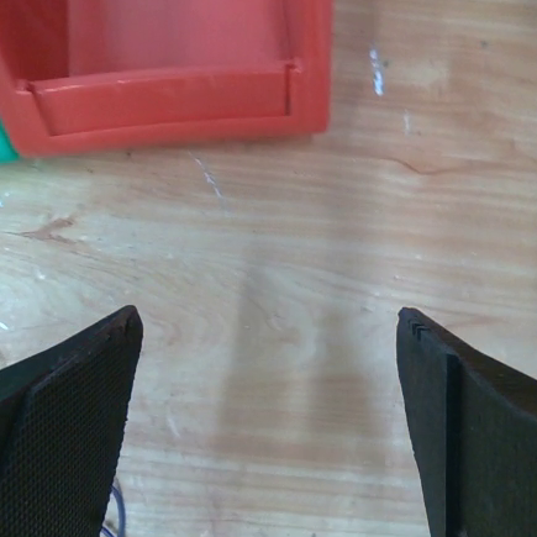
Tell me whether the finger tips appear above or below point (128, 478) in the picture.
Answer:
above
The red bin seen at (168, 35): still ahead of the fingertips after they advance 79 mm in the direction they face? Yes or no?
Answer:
yes
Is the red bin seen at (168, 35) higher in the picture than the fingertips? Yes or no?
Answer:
yes
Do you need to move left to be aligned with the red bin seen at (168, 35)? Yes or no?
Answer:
yes
